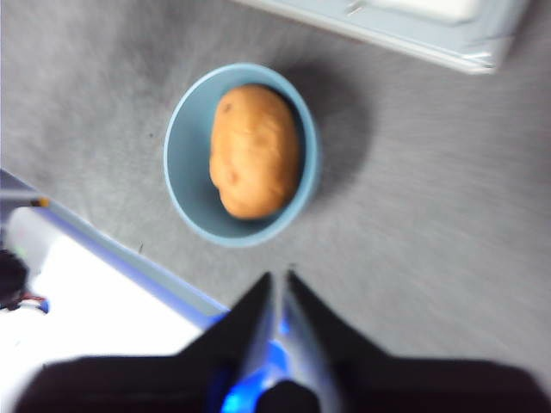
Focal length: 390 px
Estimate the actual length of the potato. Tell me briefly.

Roughly 92 mm at its longest.

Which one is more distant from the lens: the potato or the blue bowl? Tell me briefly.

The blue bowl is farther.

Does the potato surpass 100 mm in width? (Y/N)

N

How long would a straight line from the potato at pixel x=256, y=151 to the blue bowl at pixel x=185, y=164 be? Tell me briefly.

It comes to 72 mm.

